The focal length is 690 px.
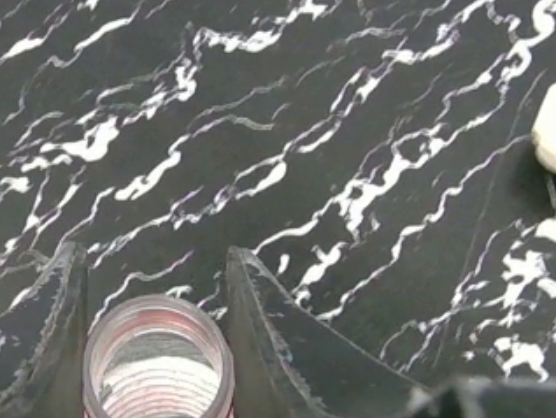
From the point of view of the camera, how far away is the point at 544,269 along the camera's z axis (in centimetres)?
42.6

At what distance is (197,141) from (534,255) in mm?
224

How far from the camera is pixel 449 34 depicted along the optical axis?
0.524 m

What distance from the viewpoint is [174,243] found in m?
0.440

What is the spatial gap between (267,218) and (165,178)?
0.250 feet

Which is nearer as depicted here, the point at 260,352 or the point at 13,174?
the point at 260,352

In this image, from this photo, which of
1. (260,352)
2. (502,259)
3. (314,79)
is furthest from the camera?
(314,79)

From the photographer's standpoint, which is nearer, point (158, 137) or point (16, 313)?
point (16, 313)

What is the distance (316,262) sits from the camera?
1.414 feet

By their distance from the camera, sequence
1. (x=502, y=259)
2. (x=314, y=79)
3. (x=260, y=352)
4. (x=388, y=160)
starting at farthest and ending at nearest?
(x=314, y=79), (x=388, y=160), (x=502, y=259), (x=260, y=352)

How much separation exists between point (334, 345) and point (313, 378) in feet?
0.047

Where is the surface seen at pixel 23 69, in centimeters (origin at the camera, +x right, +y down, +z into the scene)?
(-20.2, -11.1, 52.2)

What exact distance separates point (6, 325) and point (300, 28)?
46.7 centimetres

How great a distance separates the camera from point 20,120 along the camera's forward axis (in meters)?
0.495

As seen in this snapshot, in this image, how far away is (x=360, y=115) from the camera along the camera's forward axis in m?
0.488

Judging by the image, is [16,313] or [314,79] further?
[314,79]

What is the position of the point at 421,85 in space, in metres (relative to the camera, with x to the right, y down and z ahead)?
(0.100, -0.088, 0.500)

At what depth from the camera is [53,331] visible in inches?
3.72

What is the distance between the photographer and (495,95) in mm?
494

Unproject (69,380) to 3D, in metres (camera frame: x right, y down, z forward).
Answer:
(-0.030, 0.024, 0.096)

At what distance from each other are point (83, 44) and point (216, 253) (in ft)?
0.726

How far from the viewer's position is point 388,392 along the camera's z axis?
0.252ft

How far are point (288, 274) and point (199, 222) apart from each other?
2.69 inches
